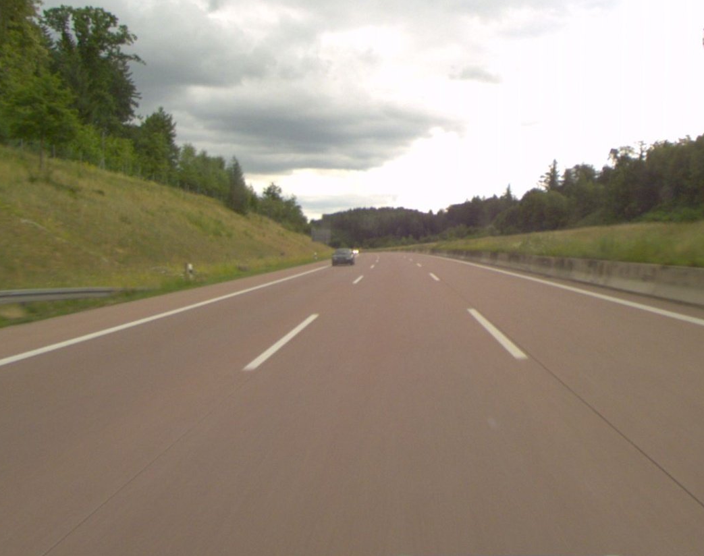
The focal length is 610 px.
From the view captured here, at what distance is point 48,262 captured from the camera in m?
27.0

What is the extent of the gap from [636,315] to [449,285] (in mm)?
10790

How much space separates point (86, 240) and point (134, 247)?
3.97 meters

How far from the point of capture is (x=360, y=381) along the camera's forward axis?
7636mm

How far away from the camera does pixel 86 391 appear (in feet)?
26.0

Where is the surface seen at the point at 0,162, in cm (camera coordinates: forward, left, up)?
(4136, 2223, 750)

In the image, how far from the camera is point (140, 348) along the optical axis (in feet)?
36.3

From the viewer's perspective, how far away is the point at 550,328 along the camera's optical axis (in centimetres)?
1103

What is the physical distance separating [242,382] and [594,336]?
19.3ft

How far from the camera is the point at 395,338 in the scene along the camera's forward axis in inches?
430

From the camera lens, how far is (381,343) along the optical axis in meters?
10.4

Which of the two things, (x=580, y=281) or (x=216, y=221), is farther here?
(x=216, y=221)

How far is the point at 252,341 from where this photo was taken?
11.3m

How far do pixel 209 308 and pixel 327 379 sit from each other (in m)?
10.7

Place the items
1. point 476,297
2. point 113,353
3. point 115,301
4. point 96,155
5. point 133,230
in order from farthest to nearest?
1. point 96,155
2. point 133,230
3. point 115,301
4. point 476,297
5. point 113,353

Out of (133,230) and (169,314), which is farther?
(133,230)

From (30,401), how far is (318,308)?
9.48m

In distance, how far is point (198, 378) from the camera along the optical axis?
8.31 meters

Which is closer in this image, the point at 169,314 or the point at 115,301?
the point at 169,314

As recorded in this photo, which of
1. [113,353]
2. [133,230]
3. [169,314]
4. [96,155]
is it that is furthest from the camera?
[96,155]

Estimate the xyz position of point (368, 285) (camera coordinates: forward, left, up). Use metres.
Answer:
(24.66, -0.83, -0.26)

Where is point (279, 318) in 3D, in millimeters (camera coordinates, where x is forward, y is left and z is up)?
(14706, 1597, -917)

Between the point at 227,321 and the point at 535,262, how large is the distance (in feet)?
60.4
